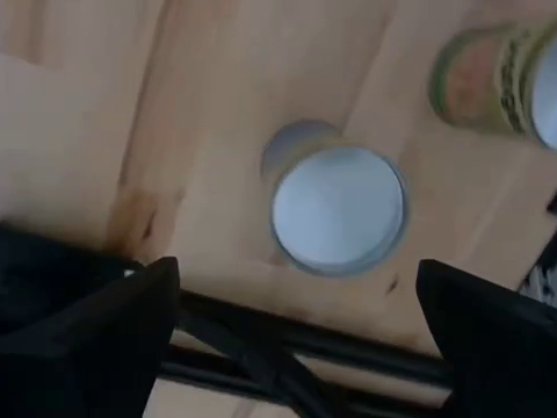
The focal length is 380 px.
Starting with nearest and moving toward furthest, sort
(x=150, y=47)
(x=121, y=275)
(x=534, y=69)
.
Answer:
(x=534, y=69), (x=150, y=47), (x=121, y=275)

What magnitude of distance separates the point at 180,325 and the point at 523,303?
0.242 meters

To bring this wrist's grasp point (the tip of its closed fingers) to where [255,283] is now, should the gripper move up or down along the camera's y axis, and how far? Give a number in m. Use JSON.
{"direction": "down", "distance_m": 0.039}

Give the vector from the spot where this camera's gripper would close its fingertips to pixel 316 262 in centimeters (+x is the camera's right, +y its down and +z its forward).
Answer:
(1.1, 0.7, 7.6)

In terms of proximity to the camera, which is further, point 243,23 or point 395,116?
point 395,116

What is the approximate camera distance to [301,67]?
0.809ft

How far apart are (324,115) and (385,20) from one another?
70 mm

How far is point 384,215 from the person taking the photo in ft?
0.593

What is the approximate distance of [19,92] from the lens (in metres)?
0.234

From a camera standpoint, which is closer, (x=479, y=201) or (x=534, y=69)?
(x=534, y=69)

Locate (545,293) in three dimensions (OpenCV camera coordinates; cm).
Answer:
(22.5, 7.1, 31.7)

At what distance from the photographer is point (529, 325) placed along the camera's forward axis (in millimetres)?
69

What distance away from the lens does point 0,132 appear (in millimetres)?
241

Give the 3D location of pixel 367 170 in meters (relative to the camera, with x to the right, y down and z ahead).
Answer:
(0.040, -0.018, 0.172)

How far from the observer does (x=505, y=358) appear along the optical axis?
0.245ft

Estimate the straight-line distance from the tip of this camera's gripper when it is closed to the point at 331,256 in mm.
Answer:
78

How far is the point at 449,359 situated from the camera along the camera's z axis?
0.093 meters

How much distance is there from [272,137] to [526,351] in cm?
21.1

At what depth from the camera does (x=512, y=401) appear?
0.073m

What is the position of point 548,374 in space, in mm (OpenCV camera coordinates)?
(47, 29, 65)

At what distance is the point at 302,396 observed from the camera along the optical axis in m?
0.241

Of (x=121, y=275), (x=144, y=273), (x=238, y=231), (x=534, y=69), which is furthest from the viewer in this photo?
(x=238, y=231)

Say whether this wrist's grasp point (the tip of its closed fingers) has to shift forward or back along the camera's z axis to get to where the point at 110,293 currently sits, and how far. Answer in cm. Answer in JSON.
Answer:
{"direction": "back", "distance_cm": 3.2}

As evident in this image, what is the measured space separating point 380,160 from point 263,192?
11.6 cm

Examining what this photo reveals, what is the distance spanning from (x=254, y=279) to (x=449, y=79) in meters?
0.195

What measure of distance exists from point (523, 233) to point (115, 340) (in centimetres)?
33.1

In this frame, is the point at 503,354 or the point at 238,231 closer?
the point at 503,354
